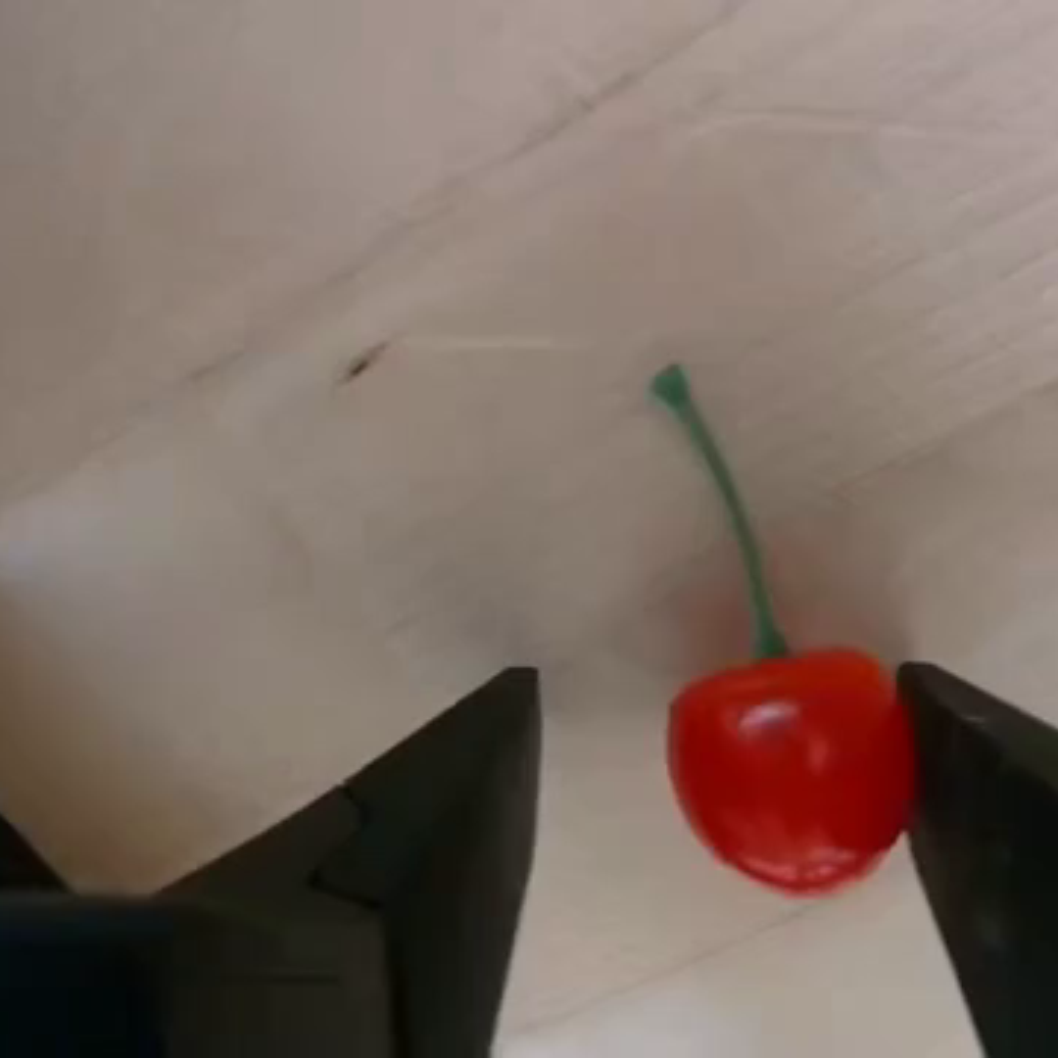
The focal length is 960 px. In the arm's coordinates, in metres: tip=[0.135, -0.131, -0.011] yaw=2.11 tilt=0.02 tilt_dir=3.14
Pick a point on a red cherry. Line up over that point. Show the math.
Red cherry: pixel (792, 768)
Spot straight below the gripper: (693, 705)
Gap right in the image ≈ 0.009 m
Gap up in the image ≈ 0.001 m
Image right, in the arm's axes = (cos(yaw), sin(yaw)) = (cos(2.11), sin(2.11)) = (-0.513, 0.858)
Image up, in the arm's axes = (-sin(yaw), cos(yaw)) = (-0.858, -0.513)
Move = gap right * image right + gap up * image up = 0.009 * (-0.513, 0.858) + 0.001 * (-0.858, -0.513) = (-0.005, 0.007) m
New position = tip + move = (0.135, -0.131) + (-0.005, 0.007) = (0.130, -0.124) m
Distance to move = sqrt((-0.005)^2 + 0.007^2) = 0.009 m
Lined up already (within 0.02 m)? 0.009 < 0.02, so yes
